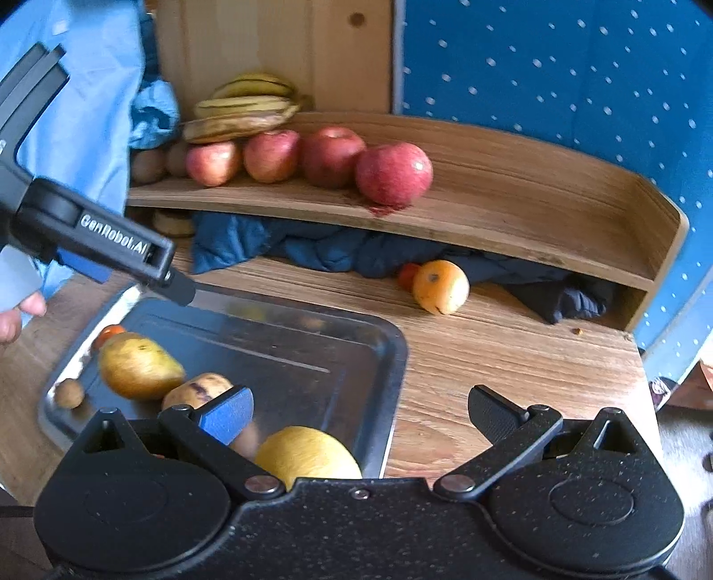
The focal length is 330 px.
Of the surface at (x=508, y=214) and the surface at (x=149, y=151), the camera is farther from the surface at (x=149, y=151).
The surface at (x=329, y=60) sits 29 cm from the camera.
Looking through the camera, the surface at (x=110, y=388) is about 19 cm away.
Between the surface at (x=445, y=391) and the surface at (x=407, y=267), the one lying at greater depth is the surface at (x=407, y=267).
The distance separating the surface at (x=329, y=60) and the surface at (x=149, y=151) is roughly 27 cm.
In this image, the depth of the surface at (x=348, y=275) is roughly 33 cm.
